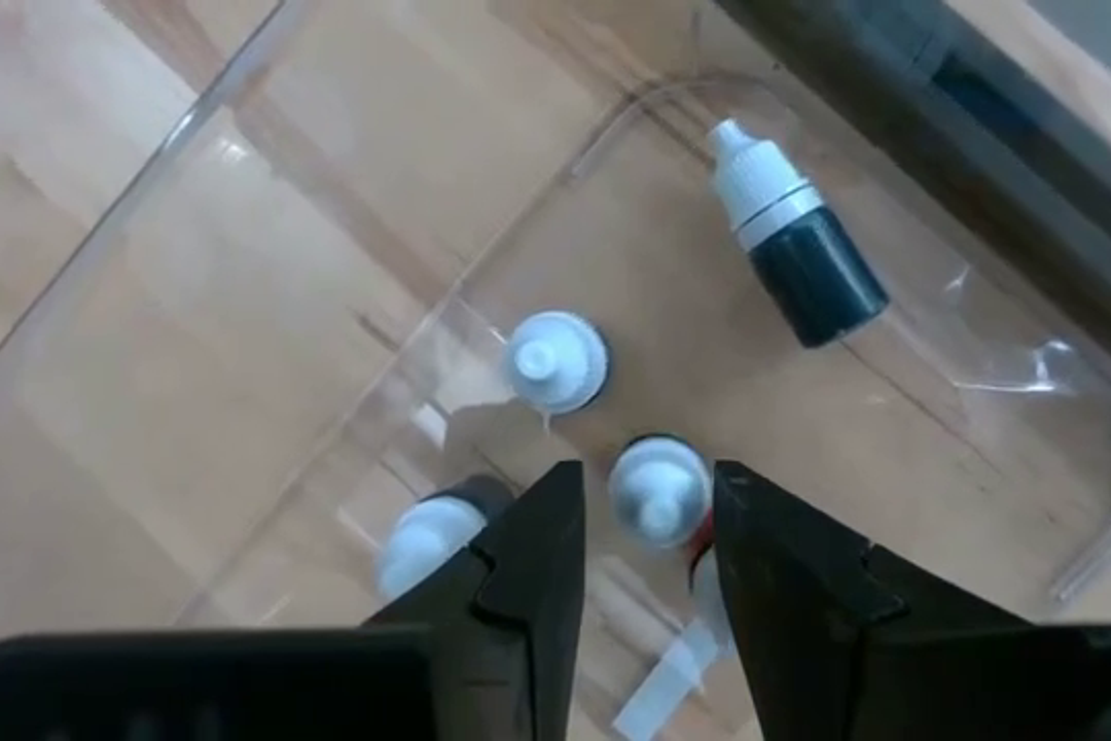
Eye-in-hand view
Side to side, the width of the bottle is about 17 mm.
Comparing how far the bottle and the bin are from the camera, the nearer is the bottle.
